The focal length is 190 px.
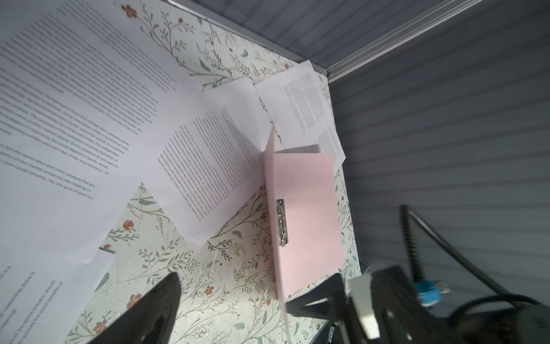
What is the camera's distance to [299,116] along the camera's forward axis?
22.28 inches

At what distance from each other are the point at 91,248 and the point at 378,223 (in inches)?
30.67

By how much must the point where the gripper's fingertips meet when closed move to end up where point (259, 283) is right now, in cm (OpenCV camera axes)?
(-3.2, 16.3, 30.0)

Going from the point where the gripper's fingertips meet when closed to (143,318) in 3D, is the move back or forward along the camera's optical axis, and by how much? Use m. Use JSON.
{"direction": "back", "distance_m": 0.026}

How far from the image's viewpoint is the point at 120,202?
25.6 cm

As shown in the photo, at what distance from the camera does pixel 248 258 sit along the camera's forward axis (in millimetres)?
384

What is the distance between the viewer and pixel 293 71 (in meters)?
0.572

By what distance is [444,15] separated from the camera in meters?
0.535

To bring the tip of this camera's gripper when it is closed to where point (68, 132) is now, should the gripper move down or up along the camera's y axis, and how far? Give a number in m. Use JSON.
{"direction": "up", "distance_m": 0.095}

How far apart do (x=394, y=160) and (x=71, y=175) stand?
779 mm

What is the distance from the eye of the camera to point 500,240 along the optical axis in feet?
1.648

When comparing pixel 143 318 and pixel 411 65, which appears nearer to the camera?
pixel 143 318

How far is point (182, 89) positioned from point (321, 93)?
0.484 m

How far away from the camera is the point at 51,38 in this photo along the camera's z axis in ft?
0.761

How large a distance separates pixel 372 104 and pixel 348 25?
0.844ft

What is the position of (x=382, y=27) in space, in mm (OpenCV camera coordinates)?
(324, -407, 581)

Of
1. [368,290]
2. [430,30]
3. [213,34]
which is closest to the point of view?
[368,290]

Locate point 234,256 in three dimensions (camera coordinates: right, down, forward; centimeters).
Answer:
(-7.6, 14.8, 36.3)

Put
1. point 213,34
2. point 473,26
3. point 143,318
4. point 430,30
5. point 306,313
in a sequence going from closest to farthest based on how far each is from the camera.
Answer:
point 143,318, point 306,313, point 213,34, point 473,26, point 430,30

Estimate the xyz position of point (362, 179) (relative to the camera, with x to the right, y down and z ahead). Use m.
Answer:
(0.334, 0.027, 0.739)

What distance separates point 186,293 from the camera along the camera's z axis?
29.7 cm

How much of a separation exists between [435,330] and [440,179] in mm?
680

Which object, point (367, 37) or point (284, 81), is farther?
point (367, 37)

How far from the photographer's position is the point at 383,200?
2.274ft

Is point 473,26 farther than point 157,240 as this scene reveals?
Yes

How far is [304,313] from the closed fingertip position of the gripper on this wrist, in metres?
0.190

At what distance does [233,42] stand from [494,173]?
71.7 centimetres
